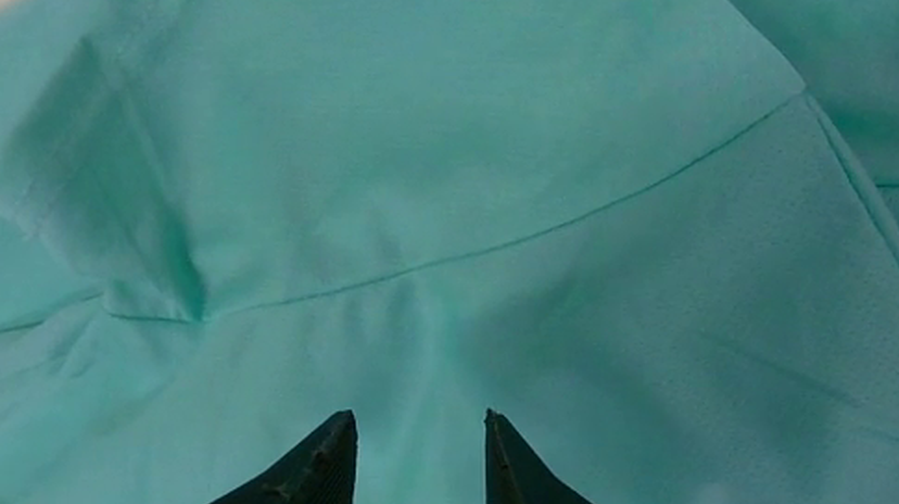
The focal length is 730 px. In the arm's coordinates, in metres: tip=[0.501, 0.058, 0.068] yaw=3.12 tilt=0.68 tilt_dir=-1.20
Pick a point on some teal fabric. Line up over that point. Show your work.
Teal fabric: at (645, 176)
Where the gripper would land: (472, 375)
Gap right in the picture ≈ 0.040 m
Gap up in the picture ≈ 0.050 m
Picture right, in the arm's axes = (cos(yaw), sin(yaw)) = (cos(3.12), sin(3.12)) = (-1.000, 0.022)
Picture up, in the arm's axes = (-sin(yaw), cos(yaw)) = (-0.022, -1.000)
Move = gap right × picture right + gap up × picture up = 0.040 × (-1.000, 0.022) + 0.050 × (-0.022, -1.000) = (-0.041, -0.049) m
Target = tip + move = (0.501, 0.058) + (-0.041, -0.049) = (0.460, 0.009) m
Length of the move = √((-0.041)² + (-0.049)²) = 0.064 m
Lined up before moving (within 0.02 m)? 0.064 ≥ 0.02, so no
